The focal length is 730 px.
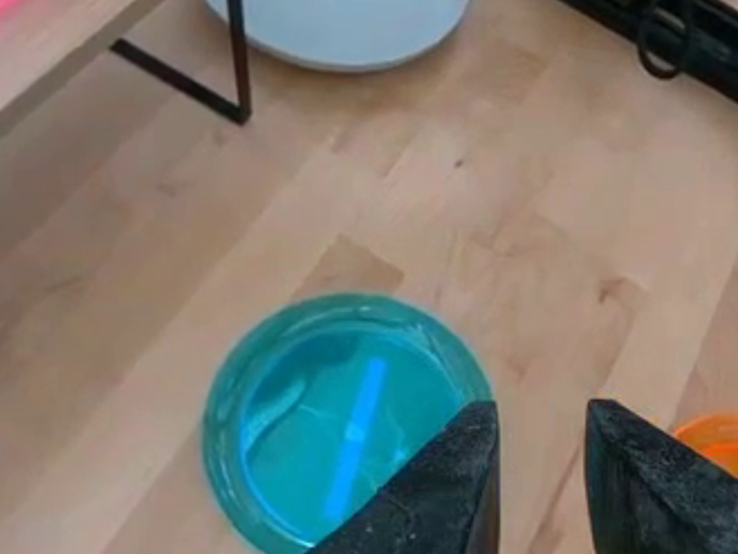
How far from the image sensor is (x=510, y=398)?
0.418 meters

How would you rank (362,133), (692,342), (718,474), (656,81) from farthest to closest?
(656,81) → (362,133) → (692,342) → (718,474)

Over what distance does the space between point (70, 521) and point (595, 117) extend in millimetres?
418

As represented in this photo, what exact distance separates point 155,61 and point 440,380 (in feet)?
0.913

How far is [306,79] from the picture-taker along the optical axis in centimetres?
51.0

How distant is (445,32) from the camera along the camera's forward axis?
0.516 m

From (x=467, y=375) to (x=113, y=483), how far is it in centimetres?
19.2

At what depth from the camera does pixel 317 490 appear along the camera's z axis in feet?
1.261

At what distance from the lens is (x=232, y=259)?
1.456 ft

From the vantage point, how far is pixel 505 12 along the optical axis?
56.2 cm

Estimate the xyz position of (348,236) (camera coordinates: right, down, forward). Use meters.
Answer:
(-0.011, -0.025, 0.458)

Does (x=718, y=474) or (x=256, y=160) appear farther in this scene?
(x=256, y=160)

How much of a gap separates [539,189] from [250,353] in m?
0.221

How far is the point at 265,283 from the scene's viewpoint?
43.8cm

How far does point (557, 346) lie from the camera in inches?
17.16

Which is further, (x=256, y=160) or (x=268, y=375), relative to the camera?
(x=256, y=160)

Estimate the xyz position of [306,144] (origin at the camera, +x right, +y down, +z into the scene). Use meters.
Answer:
(-0.038, -0.085, 0.486)

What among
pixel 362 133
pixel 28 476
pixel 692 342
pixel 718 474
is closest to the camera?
pixel 718 474

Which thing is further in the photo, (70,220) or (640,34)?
(640,34)

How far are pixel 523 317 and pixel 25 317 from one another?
10.92 inches

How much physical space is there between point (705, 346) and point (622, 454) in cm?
41.1

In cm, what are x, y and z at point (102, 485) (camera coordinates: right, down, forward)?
(-13.1, 10.4, 38.0)

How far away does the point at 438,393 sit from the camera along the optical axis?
1.356 ft
